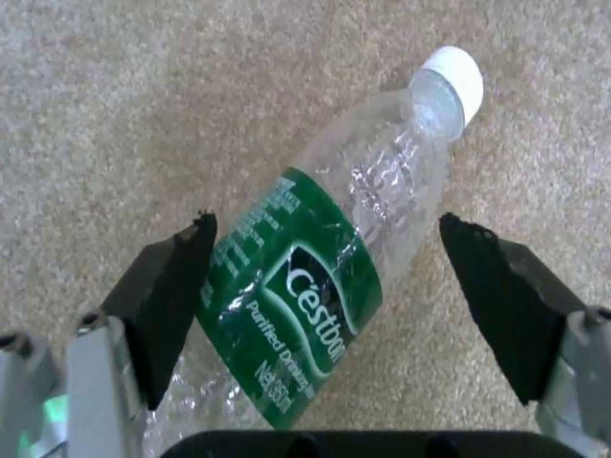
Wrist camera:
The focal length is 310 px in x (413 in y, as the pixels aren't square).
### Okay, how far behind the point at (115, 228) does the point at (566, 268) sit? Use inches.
1.0 inches

